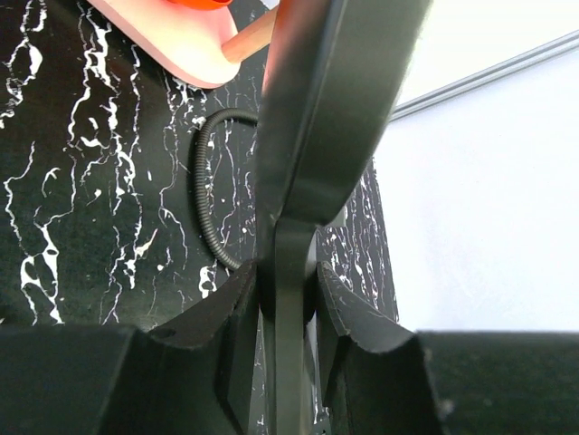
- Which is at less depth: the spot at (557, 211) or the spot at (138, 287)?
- the spot at (138, 287)
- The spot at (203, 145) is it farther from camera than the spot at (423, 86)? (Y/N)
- N
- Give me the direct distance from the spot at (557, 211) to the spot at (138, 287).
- 80.8 centimetres
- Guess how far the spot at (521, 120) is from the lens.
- 80.1 centimetres
